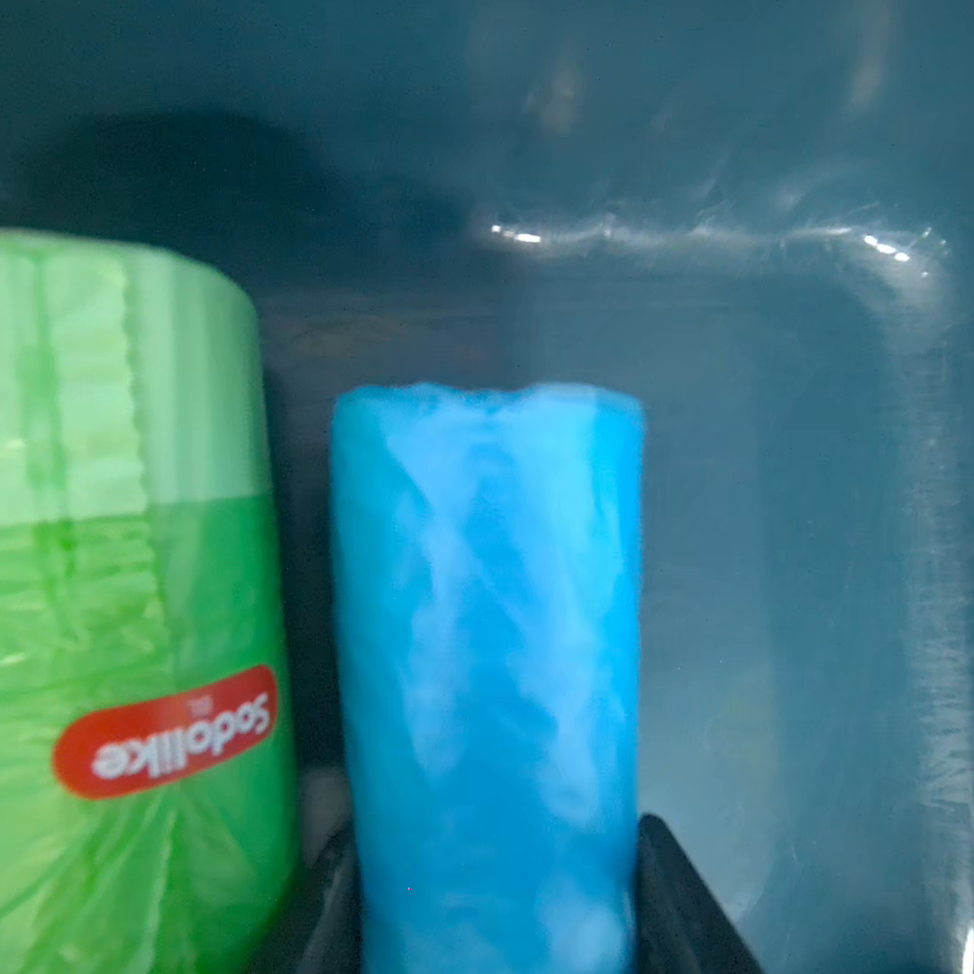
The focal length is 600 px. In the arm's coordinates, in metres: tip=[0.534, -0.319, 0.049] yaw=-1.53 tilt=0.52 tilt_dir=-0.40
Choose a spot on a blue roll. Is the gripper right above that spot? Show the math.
Blue roll: pixel (483, 487)
Going straight down, the gripper lands at: (487, 833)
Gap right in the picture ≈ -0.006 m
Gap up in the picture ≈ 0.051 m
Picture right, in the arm's axes = (cos(yaw), sin(yaw)) = (cos(-1.53), sin(-1.53)) = (0.041, -0.999)
Picture up, in the arm's axes = (-sin(yaw), cos(yaw)) = (0.999, 0.041)
Move = gap right · picture right + gap up · picture up = -0.006 · (0.041, -0.999) + 0.051 · (0.999, 0.041) = (0.051, 0.008) m
New position = tip + move = (0.534, -0.319) + (0.051, 0.008) = (0.585, -0.311) m
Length of the move = √(0.051² + 0.008²) = 0.052 m
Lined up (within 0.02 m)? 0.052 ≥ 0.02, so no
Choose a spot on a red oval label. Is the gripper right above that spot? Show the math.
Red oval label: pixel (134, 747)
Going straight down, the gripper lands at: (487, 833)
Gap right in the picture ≈ -0.045 m
Gap up in the picture ≈ 0.025 m
Picture right, in the arm's axes = (cos(yaw), sin(yaw)) = (cos(-1.53), sin(-1.53)) = (0.041, -0.999)
Picture up, in the arm's axes = (-sin(yaw), cos(yaw)) = (0.999, 0.041)
Move = gap right · picture right + gap up · picture up = -0.045 · (0.041, -0.999) + 0.025 · (0.999, 0.041) = (0.023, 0.046) m
New position = tip + move = (0.534, -0.319) + (0.023, 0.046) = (0.557, -0.273) m
Length of the move = √(0.023² + 0.046²) = 0.051 m
Lined up (within 0.02 m)? 0.051 ≥ 0.02, so no
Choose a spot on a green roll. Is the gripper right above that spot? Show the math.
Green roll: pixel (44, 378)
Going straight down, the gripper lands at: (487, 833)
Gap right in the picture ≈ -0.054 m
Gap up in the picture ≈ 0.062 m
Picture right, in the arm's axes = (cos(yaw), sin(yaw)) = (cos(-1.53), sin(-1.53)) = (0.041, -0.999)
Picture up, in the arm's axes = (-sin(yaw), cos(yaw)) = (0.999, 0.041)
Move = gap right · picture right + gap up · picture up = -0.054 · (0.041, -0.999) + 0.062 · (0.999, 0.041) = (0.060, 0.056) m
New position = tip + move = (0.534, -0.319) + (0.060, 0.056) = (0.594, -0.263) m
Length of the move = √(0.060² + 0.056²) = 0.082 m
Lined up (within 0.02 m)? 0.082 ≥ 0.02, so no
